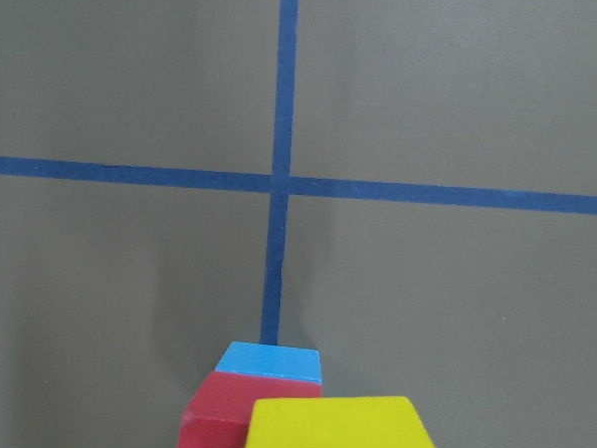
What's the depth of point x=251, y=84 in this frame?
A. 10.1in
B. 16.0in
A. 10.1in

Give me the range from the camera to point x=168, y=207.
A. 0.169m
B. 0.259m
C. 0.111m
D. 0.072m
B. 0.259m

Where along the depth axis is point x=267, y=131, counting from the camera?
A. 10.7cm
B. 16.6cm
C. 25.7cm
C. 25.7cm

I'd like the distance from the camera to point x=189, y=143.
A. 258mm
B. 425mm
A. 258mm

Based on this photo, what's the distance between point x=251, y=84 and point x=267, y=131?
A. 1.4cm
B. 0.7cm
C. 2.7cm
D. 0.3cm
C. 2.7cm

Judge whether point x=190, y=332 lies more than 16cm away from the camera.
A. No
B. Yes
B. Yes

